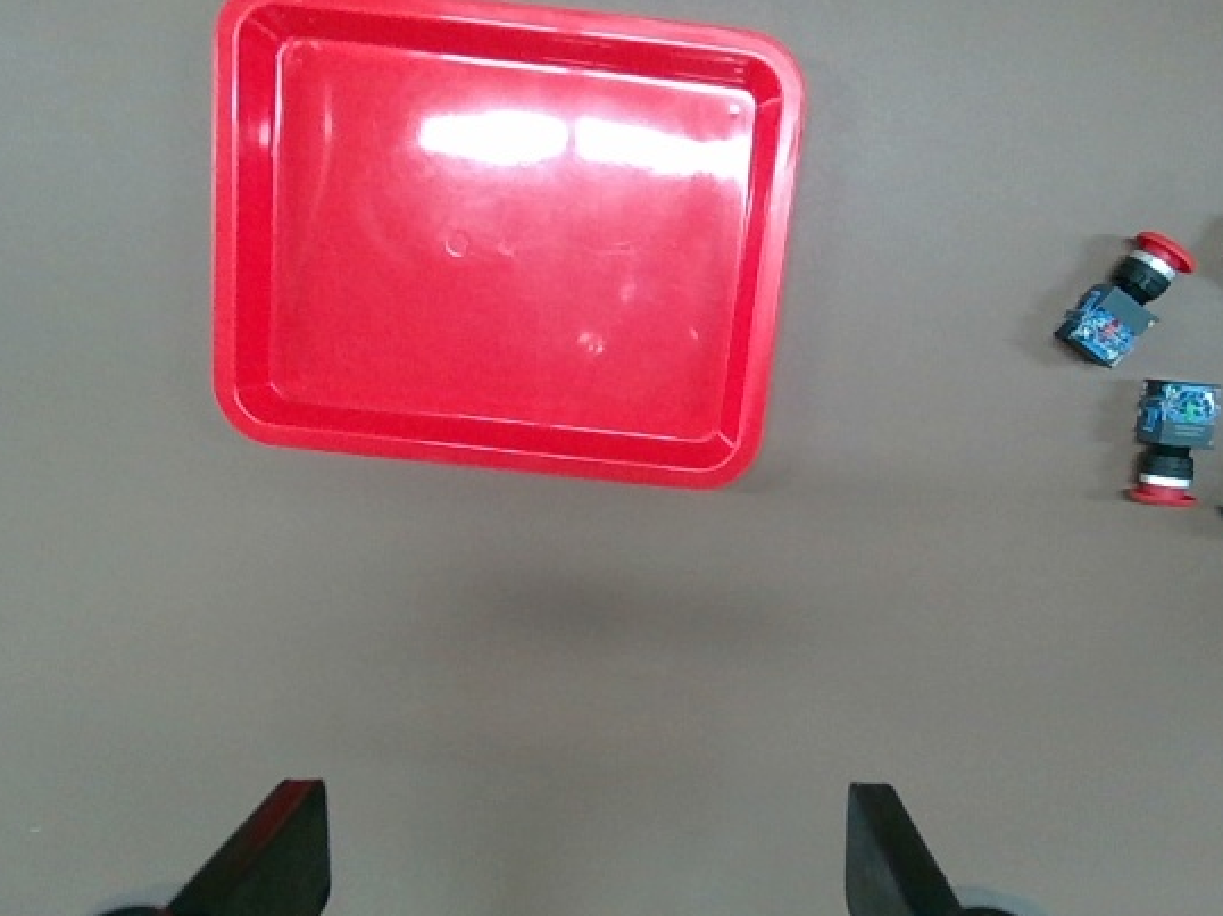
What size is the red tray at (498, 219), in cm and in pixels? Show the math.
Actual span ≈ 33.1 cm
Opposite edges: (213, 203), (780, 266)
Span in pixels = √((780 - 213)² + (266 - 203)²) = 570 px
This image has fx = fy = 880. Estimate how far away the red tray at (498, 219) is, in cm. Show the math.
Depth = focal length × actual span / span in pixels = 880 × 33.1 / 570 = 51.1 cm
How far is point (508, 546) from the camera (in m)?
0.58
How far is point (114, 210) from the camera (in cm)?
53.1
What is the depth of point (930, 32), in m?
0.51
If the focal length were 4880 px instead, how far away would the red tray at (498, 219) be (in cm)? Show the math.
Depth = focal length × actual span / span in pixels = 4880 × 33.1 / 570 = 283.4 cm
